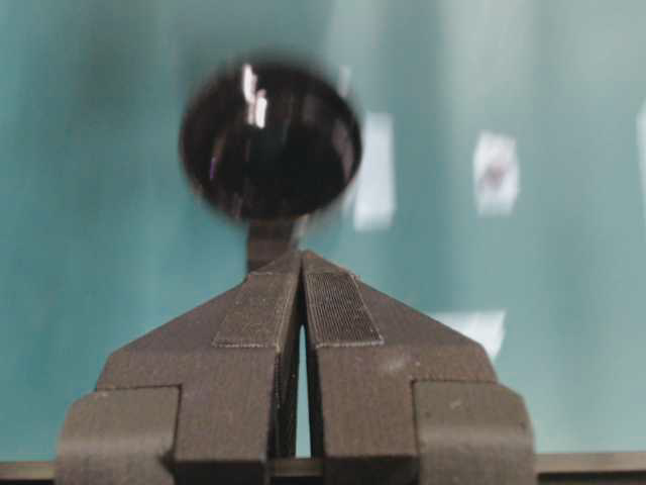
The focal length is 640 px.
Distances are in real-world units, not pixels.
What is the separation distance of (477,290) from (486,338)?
24 millimetres

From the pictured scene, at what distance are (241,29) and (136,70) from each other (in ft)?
0.197

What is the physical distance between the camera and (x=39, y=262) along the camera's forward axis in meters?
0.337

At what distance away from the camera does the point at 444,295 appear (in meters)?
0.322

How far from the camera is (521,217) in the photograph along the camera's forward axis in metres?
0.323

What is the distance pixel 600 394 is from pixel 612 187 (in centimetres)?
10.2

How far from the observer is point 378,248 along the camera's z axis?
326mm

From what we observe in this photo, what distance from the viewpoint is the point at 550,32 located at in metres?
0.331

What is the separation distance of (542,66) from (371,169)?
4.04 inches

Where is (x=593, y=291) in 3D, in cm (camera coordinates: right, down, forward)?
(13.9, 2.6, 31.6)

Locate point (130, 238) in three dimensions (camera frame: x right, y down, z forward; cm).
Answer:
(-9.4, 0.0, 33.6)

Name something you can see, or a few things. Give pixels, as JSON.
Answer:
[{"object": "holder", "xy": [270, 142]}]

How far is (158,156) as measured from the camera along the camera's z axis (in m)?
0.339

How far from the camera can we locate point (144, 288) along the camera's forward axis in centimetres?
33.2

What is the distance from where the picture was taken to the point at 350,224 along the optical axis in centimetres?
32.7
